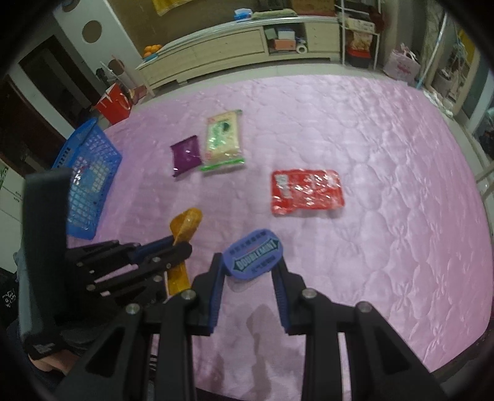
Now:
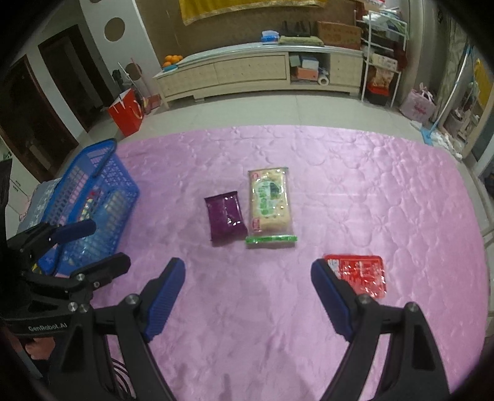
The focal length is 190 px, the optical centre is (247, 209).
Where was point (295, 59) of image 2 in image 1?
[270, 32]
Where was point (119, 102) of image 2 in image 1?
[105, 97]
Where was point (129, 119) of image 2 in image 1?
[117, 111]
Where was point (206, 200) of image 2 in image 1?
[171, 147]
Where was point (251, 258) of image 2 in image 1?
[205, 184]
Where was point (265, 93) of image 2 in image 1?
[246, 68]
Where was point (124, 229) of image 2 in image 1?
[109, 189]
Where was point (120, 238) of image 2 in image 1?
[106, 196]
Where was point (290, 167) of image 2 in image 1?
[243, 109]
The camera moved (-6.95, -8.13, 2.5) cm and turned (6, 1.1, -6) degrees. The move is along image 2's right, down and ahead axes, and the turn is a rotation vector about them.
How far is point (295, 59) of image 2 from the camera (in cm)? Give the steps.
Match in image 1: (270, 32)
Lens distortion: too large to triangulate
Depth by eye ~ 104.7 cm
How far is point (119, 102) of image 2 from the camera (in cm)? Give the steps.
Match in image 1: (105, 97)
Lens distortion: too large to triangulate
Depth by eye ~ 111.8 cm
